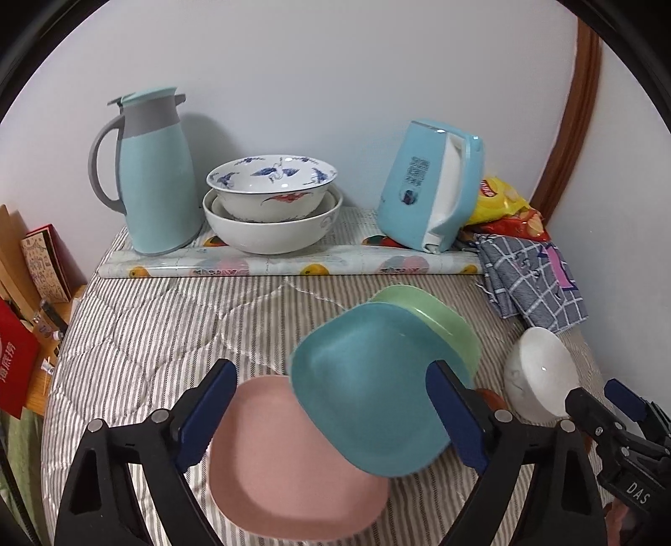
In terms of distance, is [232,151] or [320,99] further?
[232,151]

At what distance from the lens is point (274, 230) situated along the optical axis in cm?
27.6

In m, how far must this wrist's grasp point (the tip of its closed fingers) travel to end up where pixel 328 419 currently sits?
0.079

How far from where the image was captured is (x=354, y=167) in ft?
1.424

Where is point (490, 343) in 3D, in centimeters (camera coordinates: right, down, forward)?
(21.8, 7.0, 30.0)

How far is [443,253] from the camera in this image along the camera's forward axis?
37.5 cm

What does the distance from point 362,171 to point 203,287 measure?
13.41 inches

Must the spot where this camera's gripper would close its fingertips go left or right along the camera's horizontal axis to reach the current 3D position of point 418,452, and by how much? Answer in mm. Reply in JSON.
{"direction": "right", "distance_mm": 65}

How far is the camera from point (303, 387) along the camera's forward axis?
7.32 inches

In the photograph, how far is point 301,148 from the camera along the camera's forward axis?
391 mm

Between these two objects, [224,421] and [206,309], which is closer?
[224,421]

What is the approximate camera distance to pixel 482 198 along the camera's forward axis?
418 millimetres

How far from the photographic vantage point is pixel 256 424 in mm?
200

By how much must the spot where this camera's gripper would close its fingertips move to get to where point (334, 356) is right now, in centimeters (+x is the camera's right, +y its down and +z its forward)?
(0.3, 2.1, 9.2)

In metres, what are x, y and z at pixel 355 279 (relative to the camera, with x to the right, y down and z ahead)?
(0.032, -0.017, 0.344)

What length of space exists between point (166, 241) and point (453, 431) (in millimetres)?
394

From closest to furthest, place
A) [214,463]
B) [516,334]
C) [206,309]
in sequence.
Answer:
[214,463]
[206,309]
[516,334]

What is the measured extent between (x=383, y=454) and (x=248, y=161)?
0.429 meters

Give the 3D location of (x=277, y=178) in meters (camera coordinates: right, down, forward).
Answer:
(-0.090, -0.189, 0.394)

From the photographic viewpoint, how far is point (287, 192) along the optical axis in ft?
0.870

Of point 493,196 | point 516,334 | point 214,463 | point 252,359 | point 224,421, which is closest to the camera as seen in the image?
point 214,463

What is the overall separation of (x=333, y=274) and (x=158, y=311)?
231 mm

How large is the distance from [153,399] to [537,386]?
17.86 inches

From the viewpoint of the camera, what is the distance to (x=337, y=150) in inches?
15.94

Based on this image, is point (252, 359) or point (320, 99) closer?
point (252, 359)

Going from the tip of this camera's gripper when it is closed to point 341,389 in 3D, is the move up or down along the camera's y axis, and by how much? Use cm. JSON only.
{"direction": "down", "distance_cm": 4.8}

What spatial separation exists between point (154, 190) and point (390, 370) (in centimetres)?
35.5
